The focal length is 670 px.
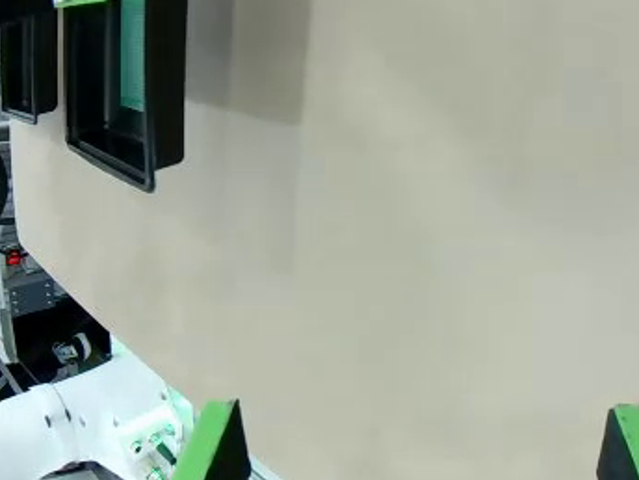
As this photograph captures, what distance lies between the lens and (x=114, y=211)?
59.7 cm

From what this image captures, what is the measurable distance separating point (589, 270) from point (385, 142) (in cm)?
12.4

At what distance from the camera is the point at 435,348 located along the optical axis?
1.091 ft

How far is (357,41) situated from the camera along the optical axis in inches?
13.10

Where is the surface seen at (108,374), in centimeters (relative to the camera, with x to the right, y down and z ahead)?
(-29.7, 18.6, 88.6)

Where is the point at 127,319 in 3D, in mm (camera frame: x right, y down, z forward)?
(-187, 75, 622)

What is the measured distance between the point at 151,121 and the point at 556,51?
217 millimetres

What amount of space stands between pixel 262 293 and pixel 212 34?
176 mm

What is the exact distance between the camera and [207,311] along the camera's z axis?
1.638 feet

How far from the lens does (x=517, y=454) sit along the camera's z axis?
12.03 inches

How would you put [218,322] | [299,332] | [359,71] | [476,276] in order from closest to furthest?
[476,276] → [359,71] → [299,332] → [218,322]

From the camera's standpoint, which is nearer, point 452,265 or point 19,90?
point 452,265

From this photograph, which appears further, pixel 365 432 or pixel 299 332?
pixel 299 332

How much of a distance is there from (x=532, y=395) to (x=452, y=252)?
0.256 ft

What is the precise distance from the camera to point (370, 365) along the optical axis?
0.372 metres

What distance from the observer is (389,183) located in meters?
0.336

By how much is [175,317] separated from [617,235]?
0.384 meters

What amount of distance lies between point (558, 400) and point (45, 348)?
245.5 cm

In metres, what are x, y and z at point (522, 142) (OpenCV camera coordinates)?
(0.086, -0.042, 0.272)

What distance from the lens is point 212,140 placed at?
45.1cm

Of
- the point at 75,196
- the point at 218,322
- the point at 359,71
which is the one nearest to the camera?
the point at 359,71

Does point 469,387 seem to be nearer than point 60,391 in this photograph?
Yes

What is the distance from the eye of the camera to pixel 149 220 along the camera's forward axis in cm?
54.5
